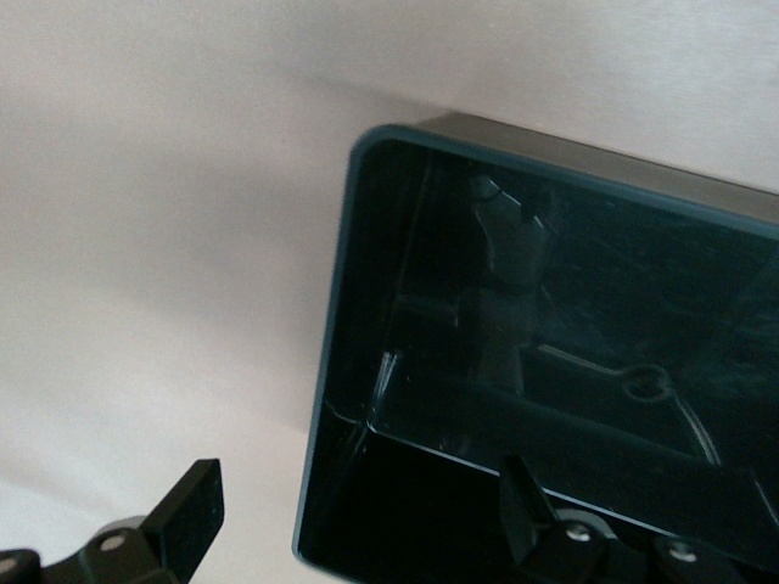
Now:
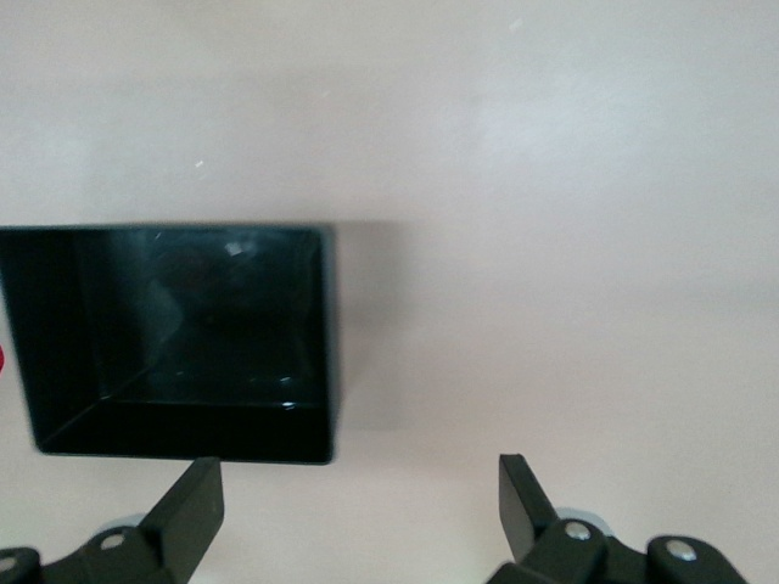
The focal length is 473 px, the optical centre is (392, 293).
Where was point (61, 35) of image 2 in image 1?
out of view
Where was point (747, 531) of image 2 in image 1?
out of view
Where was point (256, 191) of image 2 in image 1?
[224, 49]
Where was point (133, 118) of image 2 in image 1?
out of view
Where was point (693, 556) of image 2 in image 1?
on the gripper
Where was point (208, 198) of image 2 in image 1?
[134, 35]
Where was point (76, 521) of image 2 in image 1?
out of view
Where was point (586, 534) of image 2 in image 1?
on the gripper
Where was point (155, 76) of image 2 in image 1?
out of view
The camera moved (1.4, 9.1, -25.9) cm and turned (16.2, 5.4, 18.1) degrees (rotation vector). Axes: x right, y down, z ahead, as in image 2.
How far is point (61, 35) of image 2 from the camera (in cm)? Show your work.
Match in image 1: out of view, so can't triangulate
Estimated depth ≈ 48.3 cm
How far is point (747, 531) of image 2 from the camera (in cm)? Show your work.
Match in image 1: out of view, so can't triangulate
Estimated depth ≈ 57.9 cm
